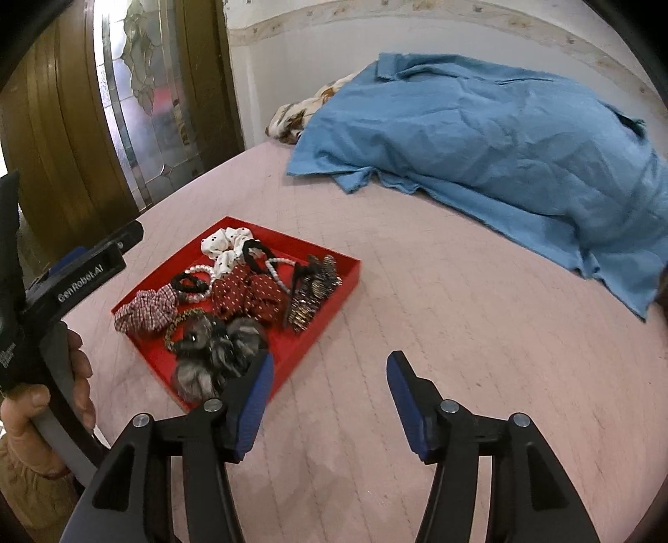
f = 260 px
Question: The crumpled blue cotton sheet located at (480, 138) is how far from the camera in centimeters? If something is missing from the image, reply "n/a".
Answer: 36.1

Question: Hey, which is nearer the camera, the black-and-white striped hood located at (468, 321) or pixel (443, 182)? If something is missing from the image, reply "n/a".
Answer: n/a

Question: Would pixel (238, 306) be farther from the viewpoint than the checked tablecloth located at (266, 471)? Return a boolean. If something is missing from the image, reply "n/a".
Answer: n/a

